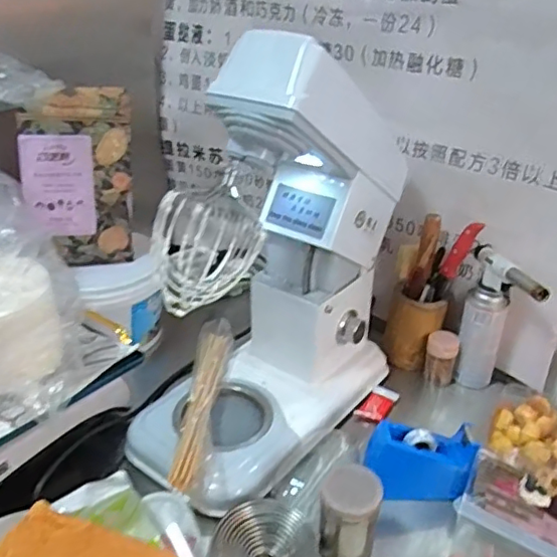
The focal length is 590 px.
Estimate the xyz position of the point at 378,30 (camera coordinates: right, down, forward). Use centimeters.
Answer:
(15.3, -38.0, 89.9)

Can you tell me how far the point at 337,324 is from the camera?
2.907 feet

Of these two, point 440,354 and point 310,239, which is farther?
point 440,354

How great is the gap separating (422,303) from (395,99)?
1.072 ft

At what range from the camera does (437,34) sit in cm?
85.4

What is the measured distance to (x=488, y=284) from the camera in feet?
2.901

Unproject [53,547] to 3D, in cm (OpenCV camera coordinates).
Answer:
(-22.4, 26.9, 58.6)

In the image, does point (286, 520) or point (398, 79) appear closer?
point (286, 520)

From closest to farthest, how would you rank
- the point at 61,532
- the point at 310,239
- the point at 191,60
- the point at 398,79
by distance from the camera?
the point at 61,532, the point at 310,239, the point at 398,79, the point at 191,60

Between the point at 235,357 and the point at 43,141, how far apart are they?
1.450 feet

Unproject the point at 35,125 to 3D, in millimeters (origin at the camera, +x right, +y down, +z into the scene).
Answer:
(-361, -228, 873)

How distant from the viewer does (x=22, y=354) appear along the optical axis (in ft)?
2.286

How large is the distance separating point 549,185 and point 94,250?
27.60 inches

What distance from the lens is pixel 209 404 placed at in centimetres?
80.4

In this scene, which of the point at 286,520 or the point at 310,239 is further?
the point at 310,239

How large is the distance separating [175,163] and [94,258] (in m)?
0.338

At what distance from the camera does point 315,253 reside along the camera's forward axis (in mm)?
825

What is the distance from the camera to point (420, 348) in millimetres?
974

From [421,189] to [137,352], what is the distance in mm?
524

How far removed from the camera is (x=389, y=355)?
99.1 cm

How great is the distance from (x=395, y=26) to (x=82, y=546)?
80.2 cm

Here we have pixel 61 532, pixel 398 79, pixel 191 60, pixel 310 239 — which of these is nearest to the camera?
pixel 61 532

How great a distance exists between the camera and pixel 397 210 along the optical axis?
3.310 feet
